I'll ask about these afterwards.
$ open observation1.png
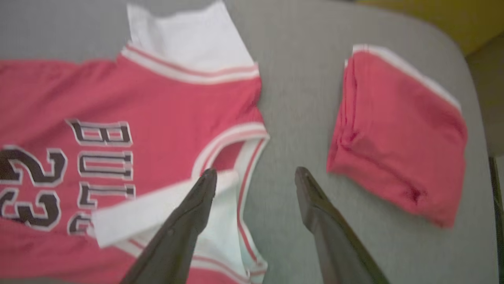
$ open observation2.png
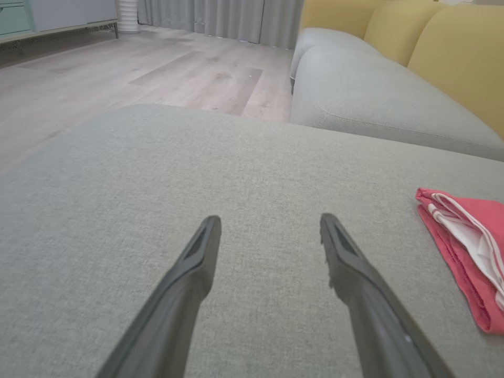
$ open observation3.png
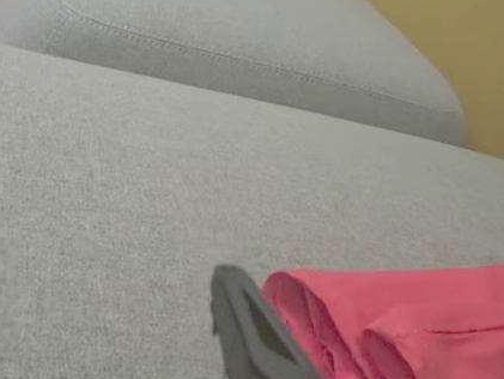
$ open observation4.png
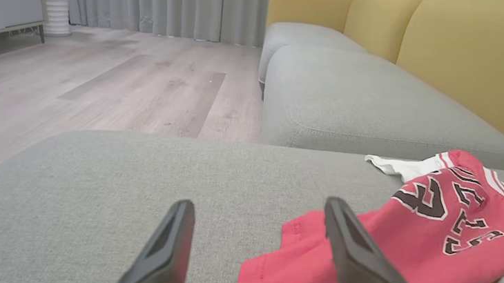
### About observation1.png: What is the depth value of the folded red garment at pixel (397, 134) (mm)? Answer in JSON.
{"result_mm": 186}

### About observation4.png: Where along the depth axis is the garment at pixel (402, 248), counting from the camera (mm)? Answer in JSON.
{"result_mm": 265}

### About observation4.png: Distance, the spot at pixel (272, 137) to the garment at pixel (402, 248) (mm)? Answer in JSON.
{"result_mm": 558}

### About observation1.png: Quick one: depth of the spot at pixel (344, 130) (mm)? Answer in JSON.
{"result_mm": 190}

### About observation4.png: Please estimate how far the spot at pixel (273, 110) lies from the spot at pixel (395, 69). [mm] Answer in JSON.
{"result_mm": 668}

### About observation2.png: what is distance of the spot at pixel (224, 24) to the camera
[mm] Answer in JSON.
{"result_mm": 3389}

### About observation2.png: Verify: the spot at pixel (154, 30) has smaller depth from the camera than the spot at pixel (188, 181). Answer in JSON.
{"result": false}

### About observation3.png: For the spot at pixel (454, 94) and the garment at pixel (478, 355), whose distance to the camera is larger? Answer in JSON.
{"result": "spot at pixel (454, 94)"}

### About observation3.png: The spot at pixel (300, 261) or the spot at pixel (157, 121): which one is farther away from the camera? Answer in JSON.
{"result": "spot at pixel (157, 121)"}

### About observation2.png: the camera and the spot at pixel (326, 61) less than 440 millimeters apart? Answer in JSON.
{"result": false}

